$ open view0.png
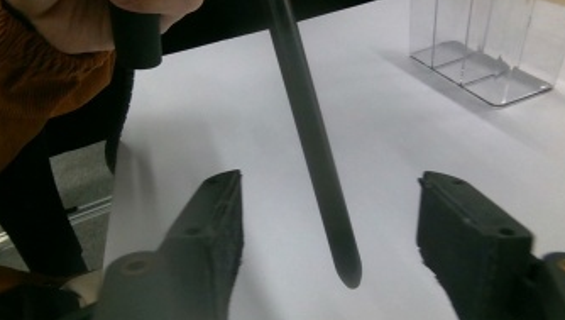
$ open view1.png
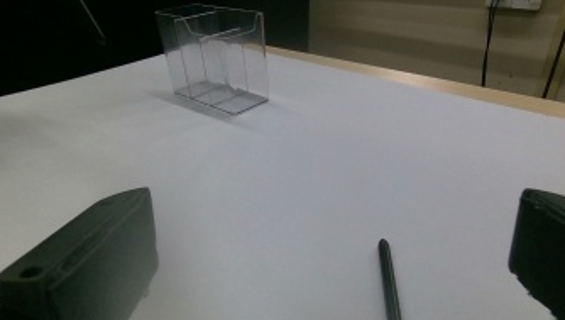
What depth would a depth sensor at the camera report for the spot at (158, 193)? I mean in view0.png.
276 mm.
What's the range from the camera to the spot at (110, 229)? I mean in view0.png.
254 mm.
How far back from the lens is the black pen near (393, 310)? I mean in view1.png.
183 mm.
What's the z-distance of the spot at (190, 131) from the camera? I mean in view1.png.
395 mm.
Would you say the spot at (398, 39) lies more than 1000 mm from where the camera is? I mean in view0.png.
Nope.
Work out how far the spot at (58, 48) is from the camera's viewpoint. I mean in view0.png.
222 mm.
